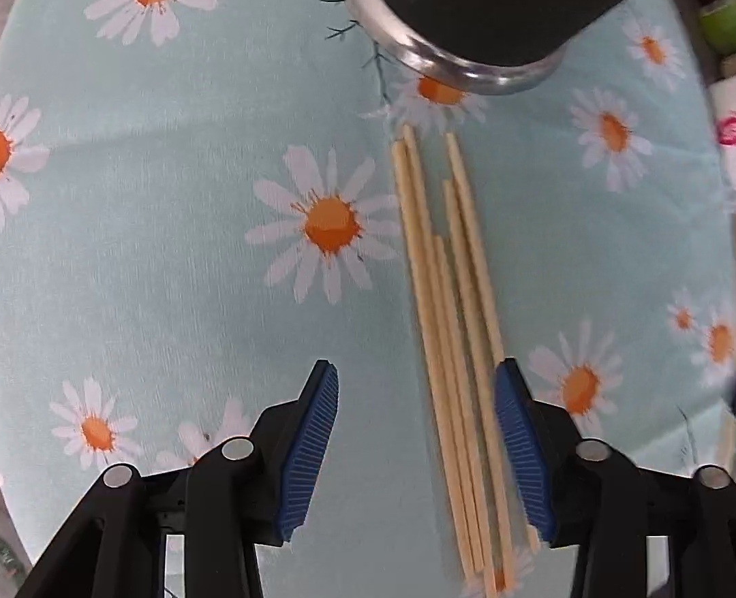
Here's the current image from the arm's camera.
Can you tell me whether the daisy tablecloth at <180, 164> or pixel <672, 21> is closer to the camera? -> The daisy tablecloth at <180, 164>
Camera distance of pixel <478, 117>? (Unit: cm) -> 16 centimetres
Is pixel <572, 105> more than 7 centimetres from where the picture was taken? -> Yep
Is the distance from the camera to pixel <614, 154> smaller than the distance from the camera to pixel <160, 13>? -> Nope
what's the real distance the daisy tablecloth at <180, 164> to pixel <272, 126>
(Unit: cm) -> 4 centimetres
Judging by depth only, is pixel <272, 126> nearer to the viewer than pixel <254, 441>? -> Nope
